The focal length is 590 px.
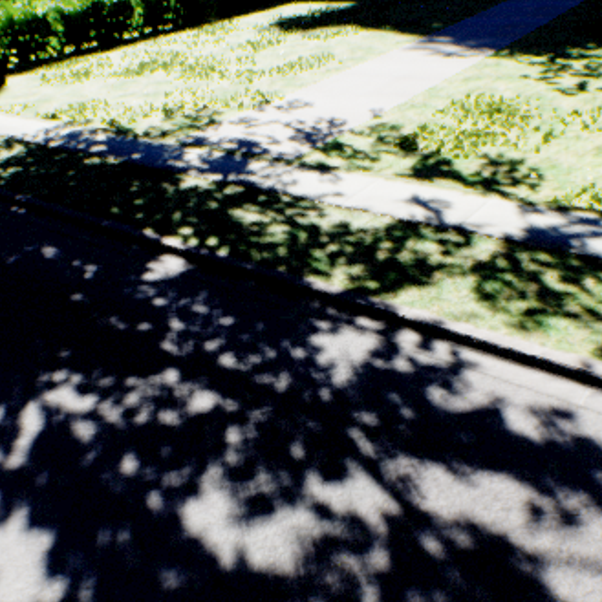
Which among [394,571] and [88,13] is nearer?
[394,571]

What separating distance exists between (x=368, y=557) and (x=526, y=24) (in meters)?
21.1

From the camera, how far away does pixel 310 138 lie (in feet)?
38.9

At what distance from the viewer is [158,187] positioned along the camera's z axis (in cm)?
983

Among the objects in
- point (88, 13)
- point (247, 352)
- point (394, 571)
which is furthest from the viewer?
point (88, 13)

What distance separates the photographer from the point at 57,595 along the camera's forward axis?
363 centimetres

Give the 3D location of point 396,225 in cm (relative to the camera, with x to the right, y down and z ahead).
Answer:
(124, -95, 794)

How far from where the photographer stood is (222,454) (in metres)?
4.66

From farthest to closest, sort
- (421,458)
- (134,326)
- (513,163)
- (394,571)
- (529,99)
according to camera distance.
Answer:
1. (529,99)
2. (513,163)
3. (134,326)
4. (421,458)
5. (394,571)

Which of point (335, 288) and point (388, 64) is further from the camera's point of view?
point (388, 64)

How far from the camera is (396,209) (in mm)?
8410

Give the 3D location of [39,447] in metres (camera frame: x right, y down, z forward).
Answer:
(-2.26, 1.27, 4.85)

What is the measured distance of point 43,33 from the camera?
22.0 m

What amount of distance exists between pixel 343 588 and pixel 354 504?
0.68m

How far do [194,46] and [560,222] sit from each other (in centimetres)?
1799

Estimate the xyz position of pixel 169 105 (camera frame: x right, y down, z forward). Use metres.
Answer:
(-3.32, -4.79, 15.08)

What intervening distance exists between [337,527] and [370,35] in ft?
67.0

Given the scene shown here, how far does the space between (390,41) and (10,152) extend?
1301cm

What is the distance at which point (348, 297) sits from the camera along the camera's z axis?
6.46 meters

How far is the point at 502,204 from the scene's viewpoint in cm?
832

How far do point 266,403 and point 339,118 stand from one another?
9.11m

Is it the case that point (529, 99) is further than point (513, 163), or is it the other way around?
point (529, 99)

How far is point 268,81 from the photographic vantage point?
16.5m
